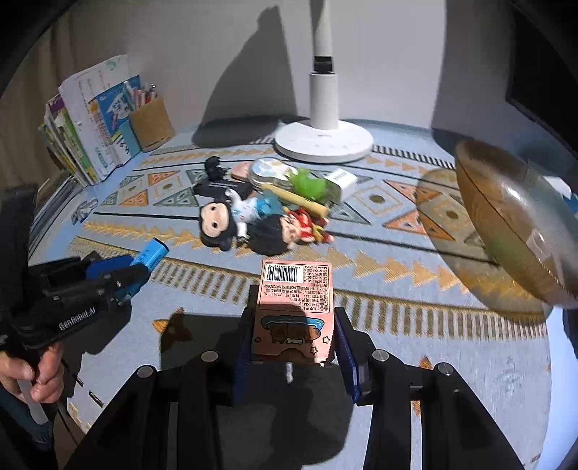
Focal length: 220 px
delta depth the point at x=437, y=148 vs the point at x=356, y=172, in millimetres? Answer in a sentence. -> Along the viewing axis, the point at x=437, y=148 lies beyond the point at x=356, y=172 by 46 millimeters.
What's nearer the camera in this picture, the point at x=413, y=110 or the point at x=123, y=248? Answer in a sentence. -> Checking the point at x=413, y=110 against the point at x=123, y=248, the one with less depth is the point at x=123, y=248.
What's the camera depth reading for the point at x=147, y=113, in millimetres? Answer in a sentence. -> The point at x=147, y=113 lies at roughly 349 millimeters from the camera.
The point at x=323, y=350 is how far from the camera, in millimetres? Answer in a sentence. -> By my estimate, the point at x=323, y=350 is 96 millimeters from the camera.
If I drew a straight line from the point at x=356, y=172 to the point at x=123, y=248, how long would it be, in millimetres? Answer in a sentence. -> The point at x=356, y=172 and the point at x=123, y=248 are 317 millimeters apart.
